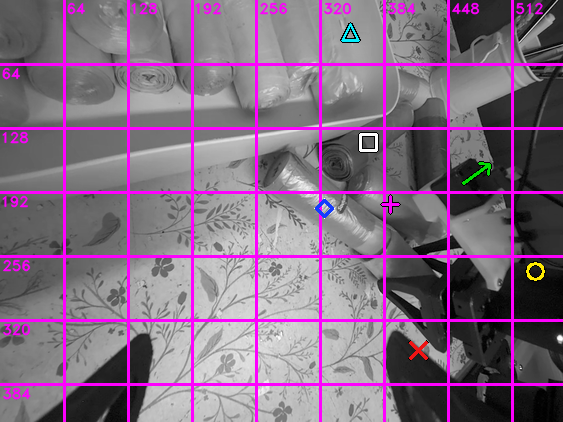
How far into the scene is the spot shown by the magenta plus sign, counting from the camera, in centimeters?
27.4 centimeters

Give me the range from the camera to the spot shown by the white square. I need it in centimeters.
26.7 centimeters

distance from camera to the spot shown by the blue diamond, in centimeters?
23.1 centimeters

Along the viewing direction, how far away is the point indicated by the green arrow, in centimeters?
51.6 centimeters

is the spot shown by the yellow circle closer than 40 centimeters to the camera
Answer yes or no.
Yes

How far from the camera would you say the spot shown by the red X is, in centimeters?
8.4 centimeters

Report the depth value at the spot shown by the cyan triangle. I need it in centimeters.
27.1 centimeters

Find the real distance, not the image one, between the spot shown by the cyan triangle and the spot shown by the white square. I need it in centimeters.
12.0 centimeters

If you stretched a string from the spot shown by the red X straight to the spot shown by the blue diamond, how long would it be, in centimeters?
15.5 centimeters

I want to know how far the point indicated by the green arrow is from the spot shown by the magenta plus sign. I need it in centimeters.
39.8 centimeters

